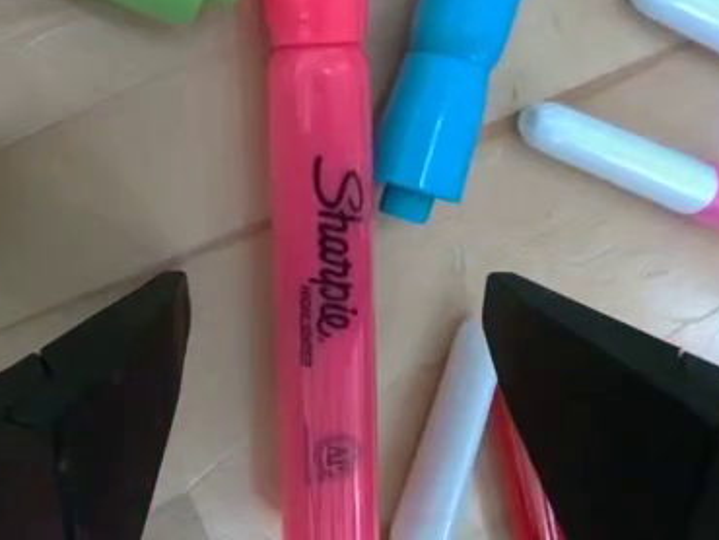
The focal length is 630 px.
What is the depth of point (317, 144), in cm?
10.0
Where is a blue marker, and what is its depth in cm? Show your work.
Position in the image: (471, 43)
Edge pixels: (420, 9), (507, 36)
Span in pixels = √((507 - 420)² + (36 - 9)²) = 91 px
Real span ≈ 1.6 cm
Depth = focal length · real span / span in pixels = 630 · 1.6 / 91 = 11.1 cm
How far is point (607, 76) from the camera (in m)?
0.135
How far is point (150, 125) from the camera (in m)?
0.103
